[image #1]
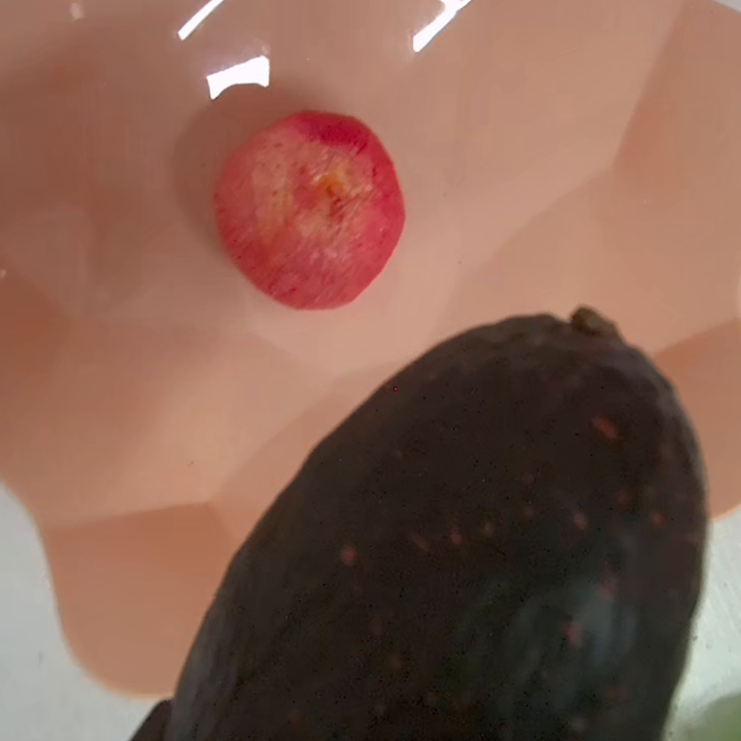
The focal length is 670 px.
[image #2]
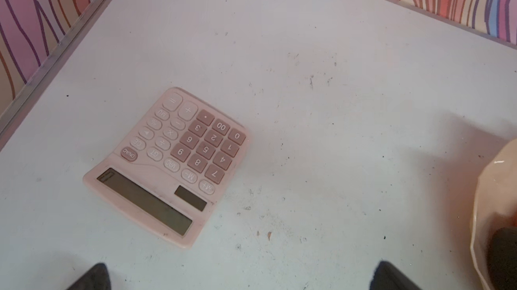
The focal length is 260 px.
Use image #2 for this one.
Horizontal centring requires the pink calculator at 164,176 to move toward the right.
